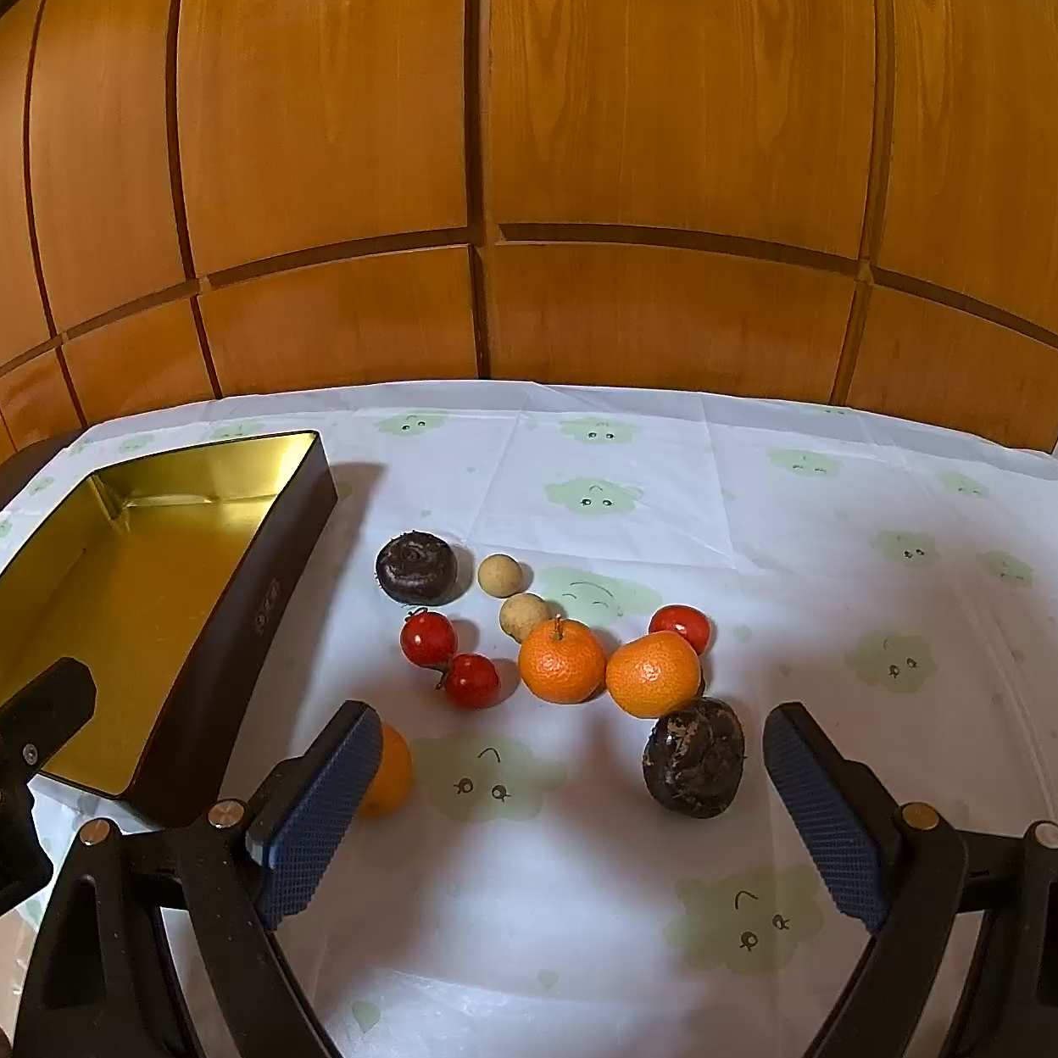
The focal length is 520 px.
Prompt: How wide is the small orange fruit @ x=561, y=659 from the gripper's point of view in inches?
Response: 1.5

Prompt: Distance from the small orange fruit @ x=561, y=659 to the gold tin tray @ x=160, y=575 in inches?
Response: 12.0

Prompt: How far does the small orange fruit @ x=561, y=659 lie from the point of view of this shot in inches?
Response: 8.8

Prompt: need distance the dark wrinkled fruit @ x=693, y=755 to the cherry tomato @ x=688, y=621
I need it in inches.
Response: 3.3

